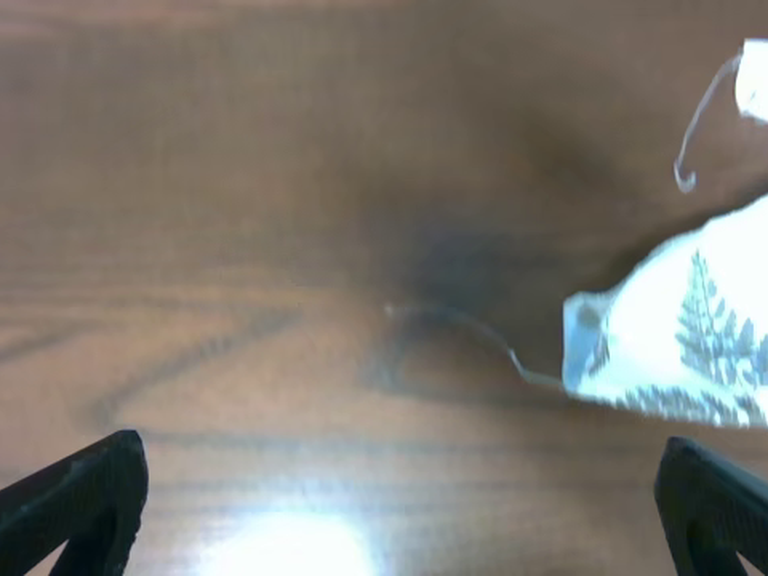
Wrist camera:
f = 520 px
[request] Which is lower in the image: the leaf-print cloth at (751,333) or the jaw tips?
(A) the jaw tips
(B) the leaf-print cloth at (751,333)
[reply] A
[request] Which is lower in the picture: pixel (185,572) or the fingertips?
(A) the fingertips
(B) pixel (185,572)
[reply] B
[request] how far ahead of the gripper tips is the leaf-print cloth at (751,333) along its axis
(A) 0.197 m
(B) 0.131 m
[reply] B
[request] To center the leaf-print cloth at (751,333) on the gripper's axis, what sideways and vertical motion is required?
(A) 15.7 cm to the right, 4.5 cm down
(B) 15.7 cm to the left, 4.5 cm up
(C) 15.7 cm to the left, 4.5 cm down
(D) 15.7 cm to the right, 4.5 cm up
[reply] A
